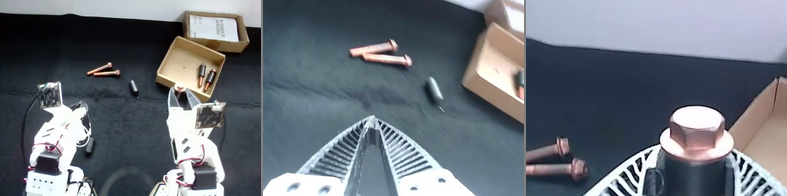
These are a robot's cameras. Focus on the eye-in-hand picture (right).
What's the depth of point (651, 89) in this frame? Point (651, 89) sits about 0.484 m away.
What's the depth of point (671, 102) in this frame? Point (671, 102) sits about 0.461 m away.
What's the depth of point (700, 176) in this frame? Point (700, 176) sits about 0.115 m away.
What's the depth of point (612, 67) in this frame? Point (612, 67) sits about 0.530 m away.
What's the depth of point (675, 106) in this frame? Point (675, 106) sits about 0.452 m away.
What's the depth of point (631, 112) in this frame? Point (631, 112) sits about 0.452 m away.
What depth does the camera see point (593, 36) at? I'd estimate 0.524 m.
